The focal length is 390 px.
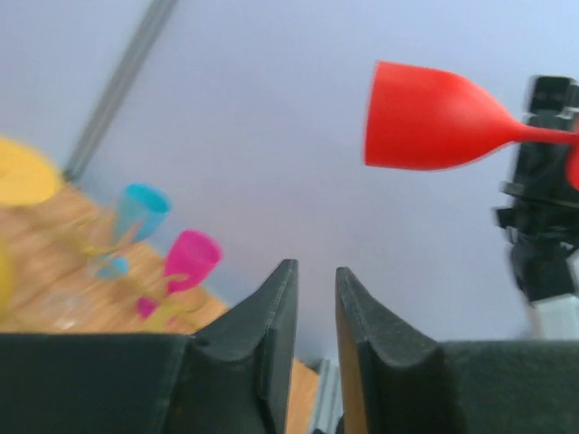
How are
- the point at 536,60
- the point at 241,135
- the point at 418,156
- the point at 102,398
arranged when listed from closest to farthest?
1. the point at 102,398
2. the point at 418,156
3. the point at 536,60
4. the point at 241,135

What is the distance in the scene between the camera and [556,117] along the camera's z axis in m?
0.37

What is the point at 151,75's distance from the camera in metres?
0.83

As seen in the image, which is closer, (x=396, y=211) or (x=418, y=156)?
(x=418, y=156)

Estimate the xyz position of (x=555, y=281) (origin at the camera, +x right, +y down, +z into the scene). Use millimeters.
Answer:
(314, 76, 435)

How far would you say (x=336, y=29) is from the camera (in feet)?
2.38

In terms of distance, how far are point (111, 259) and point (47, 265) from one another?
0.368 ft

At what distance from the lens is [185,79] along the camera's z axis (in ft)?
2.69

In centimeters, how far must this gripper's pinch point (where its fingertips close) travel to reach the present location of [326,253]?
71.4

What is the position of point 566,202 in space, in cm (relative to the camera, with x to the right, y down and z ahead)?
(28.9, -1.5, 38.4)

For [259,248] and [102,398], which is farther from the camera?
[259,248]

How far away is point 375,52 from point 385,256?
408 mm

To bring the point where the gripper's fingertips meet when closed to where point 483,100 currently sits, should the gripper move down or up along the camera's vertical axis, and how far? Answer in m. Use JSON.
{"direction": "up", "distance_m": 0.105}

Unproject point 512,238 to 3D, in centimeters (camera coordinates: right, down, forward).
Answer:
(28.5, 2.7, 47.8)

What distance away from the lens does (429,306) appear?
836 millimetres

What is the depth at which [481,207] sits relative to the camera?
75.4cm

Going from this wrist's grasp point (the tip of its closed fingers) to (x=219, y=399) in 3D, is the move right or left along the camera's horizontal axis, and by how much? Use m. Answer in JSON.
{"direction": "left", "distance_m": 0.018}

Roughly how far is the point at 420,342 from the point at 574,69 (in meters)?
0.80

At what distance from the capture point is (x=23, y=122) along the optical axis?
0.78m

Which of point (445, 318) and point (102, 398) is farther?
point (445, 318)

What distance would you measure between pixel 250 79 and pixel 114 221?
1.227ft

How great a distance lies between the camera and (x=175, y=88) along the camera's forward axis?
82.9cm

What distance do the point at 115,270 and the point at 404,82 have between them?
660 mm

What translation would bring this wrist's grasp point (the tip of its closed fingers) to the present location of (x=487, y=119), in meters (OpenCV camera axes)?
(0.133, -0.090, 0.123)

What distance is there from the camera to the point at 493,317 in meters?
0.81

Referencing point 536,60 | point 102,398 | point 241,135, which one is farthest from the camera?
point 241,135

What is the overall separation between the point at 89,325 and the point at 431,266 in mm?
646
